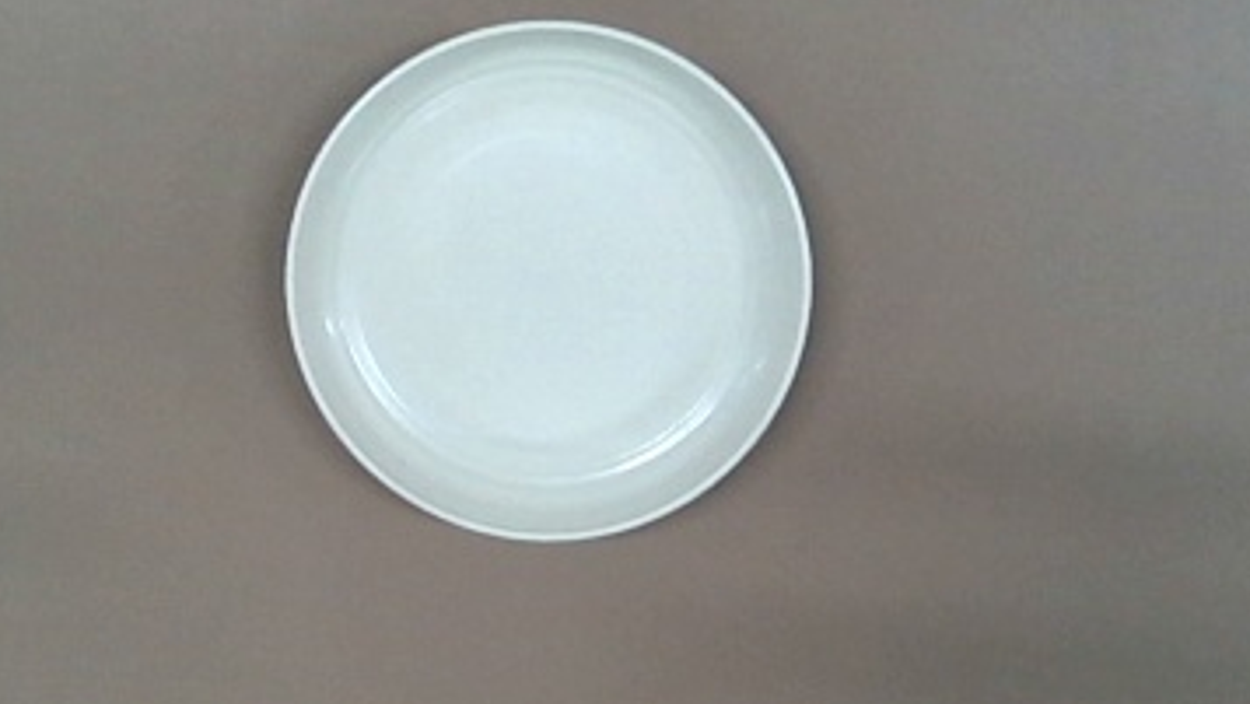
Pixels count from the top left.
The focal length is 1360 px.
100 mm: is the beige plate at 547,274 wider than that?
Yes
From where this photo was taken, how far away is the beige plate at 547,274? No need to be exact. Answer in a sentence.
Seen from the camera, the beige plate at 547,274 lies at a depth of 531 mm.
